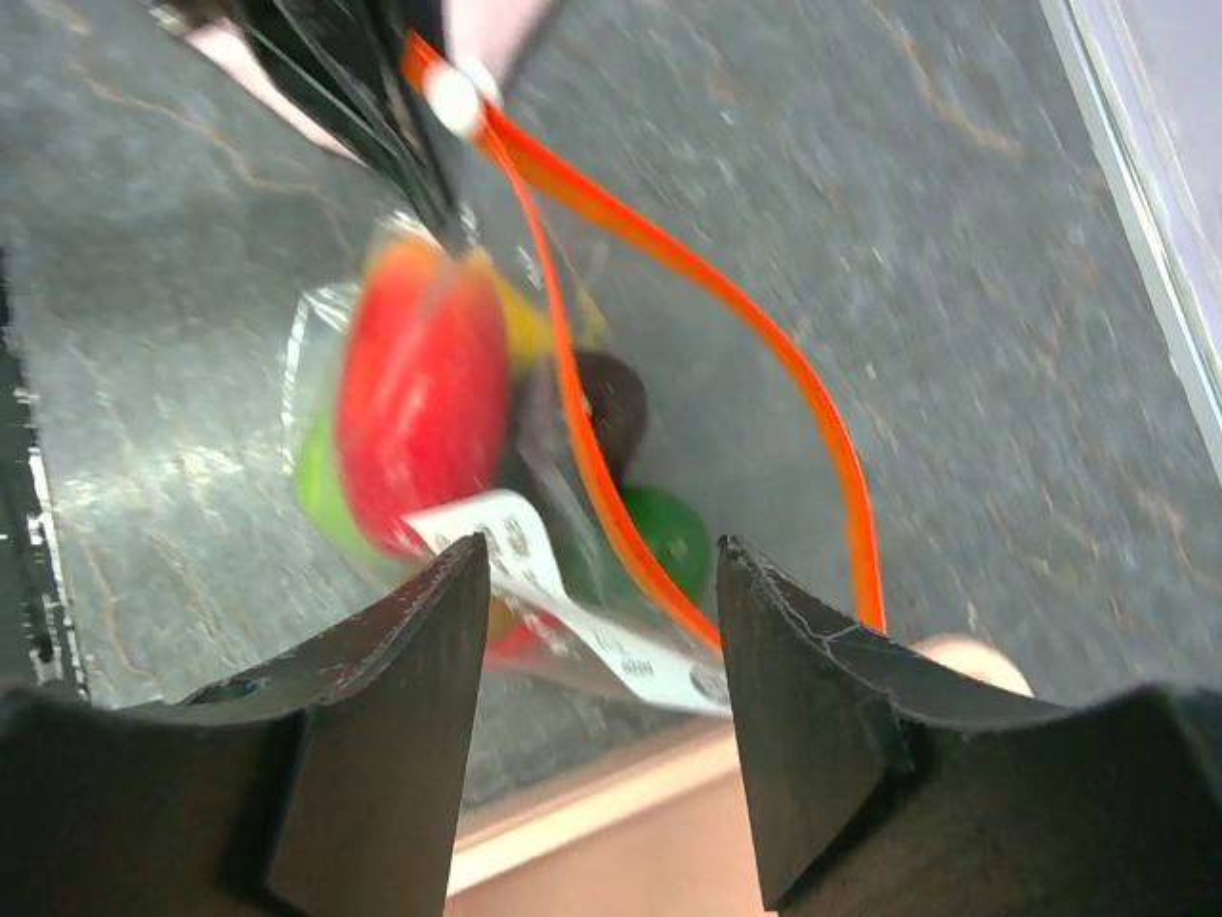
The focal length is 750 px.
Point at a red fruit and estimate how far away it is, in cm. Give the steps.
Location: (422, 411)
Edges: (338, 397), (508, 397)
Apparent size = 508 - 338 = 170 px
True size ≈ 6.1 cm
Depth = focal length * true size / apparent size = 750 * 6.1 / 170 = 26.9 cm
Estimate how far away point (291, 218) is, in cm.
43.1
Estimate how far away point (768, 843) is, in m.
0.101
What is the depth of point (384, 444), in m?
0.258
